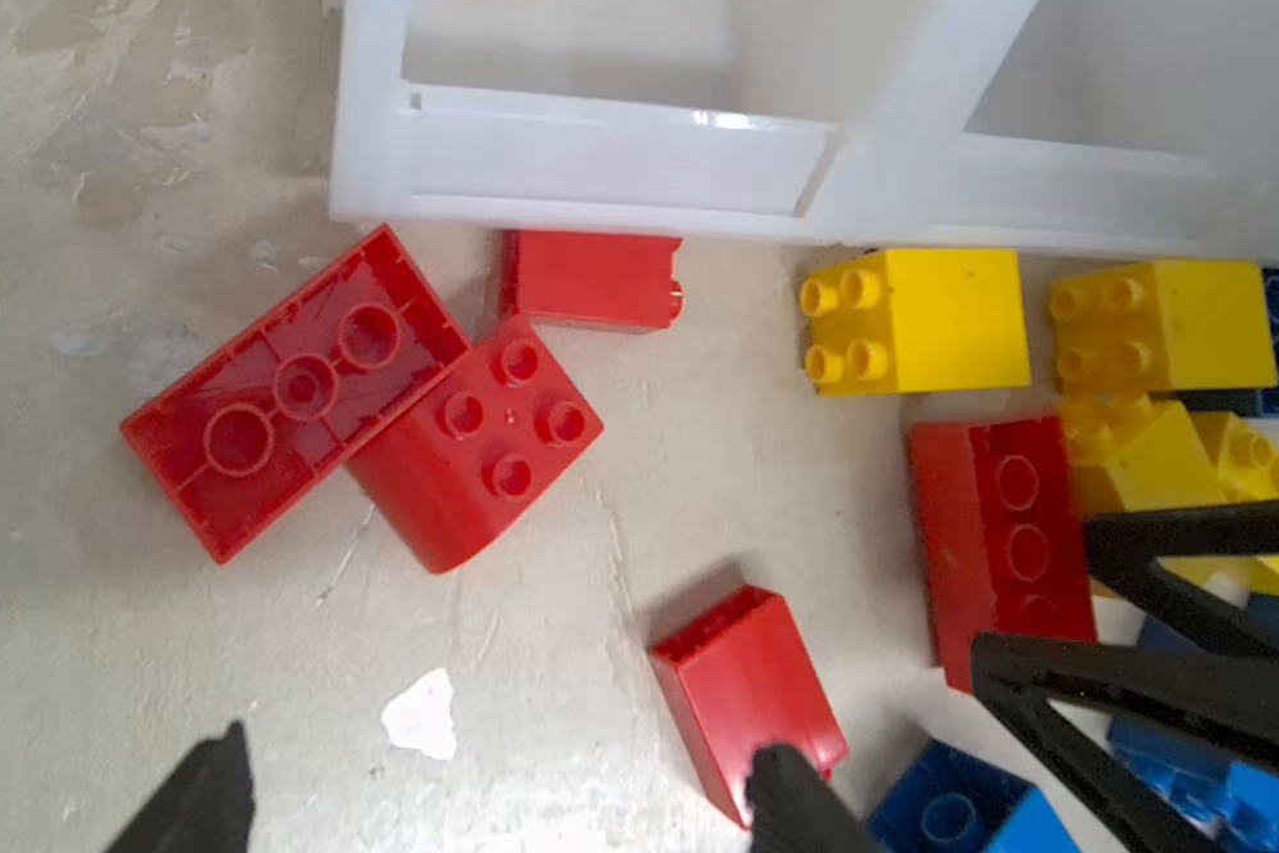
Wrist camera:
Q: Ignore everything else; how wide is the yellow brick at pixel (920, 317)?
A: around 1.2 inches
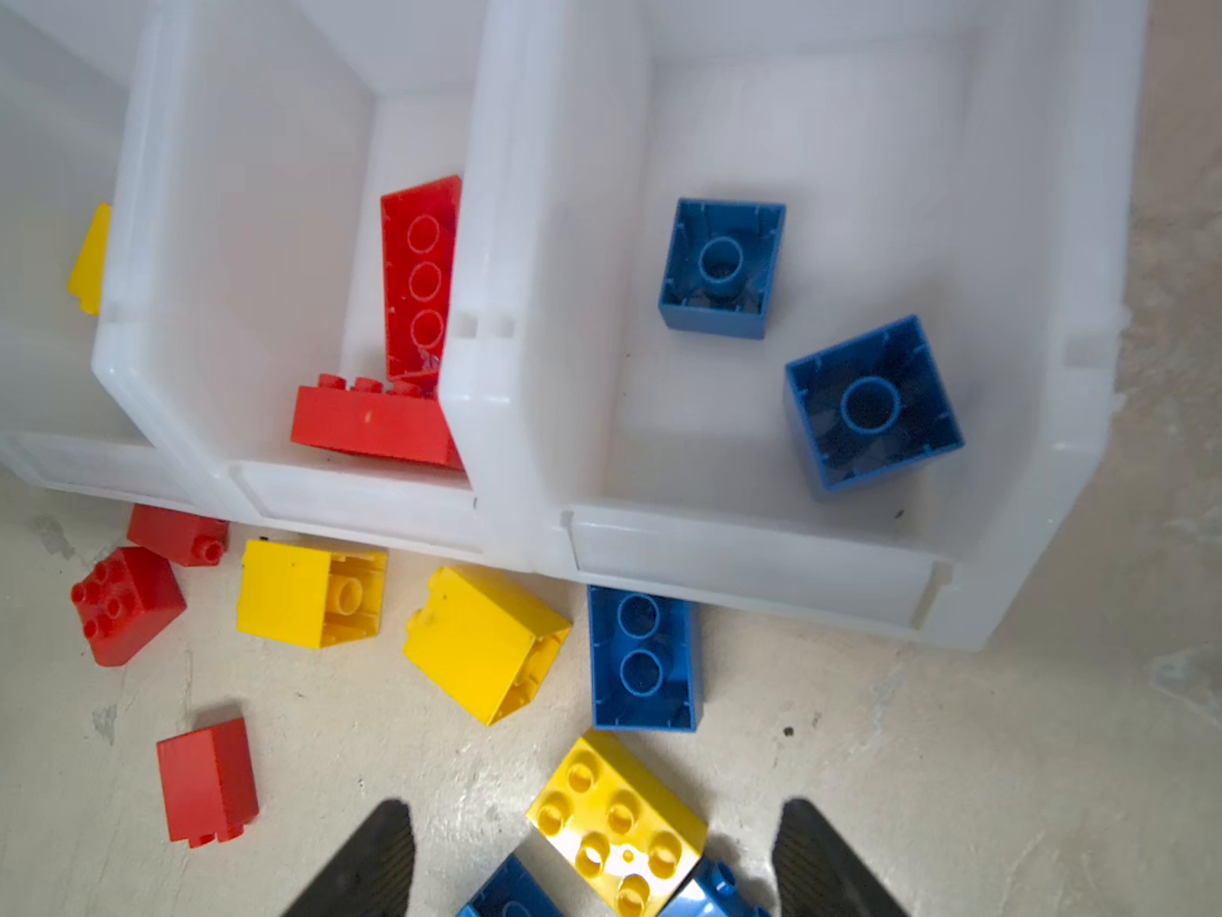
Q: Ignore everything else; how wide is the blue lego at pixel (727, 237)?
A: around 1.3 inches
